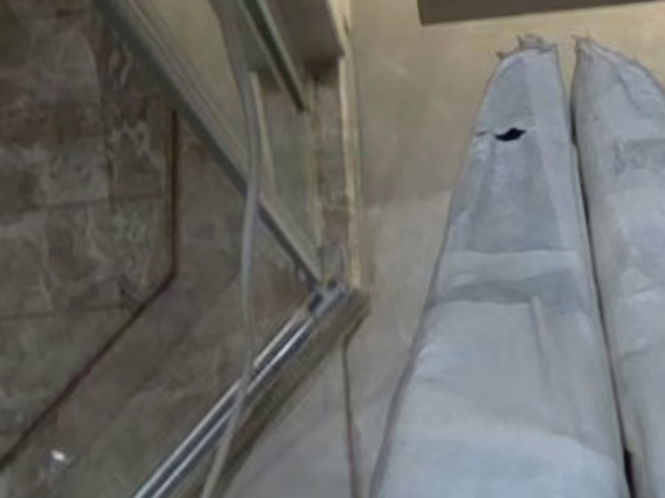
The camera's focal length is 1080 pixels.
Guess how far the point at <342, 328> is from the lens. [centimeters]
71.5 cm
How far does the camera sit from the point at <304, 424> in centimeters?
70.9 cm
Depth to the point at <122, 317>, please. [centimeters]
69.7 cm
Find the distance between the point at <286, 94> and the point at <122, 317>. [centimeters]
17.5 cm
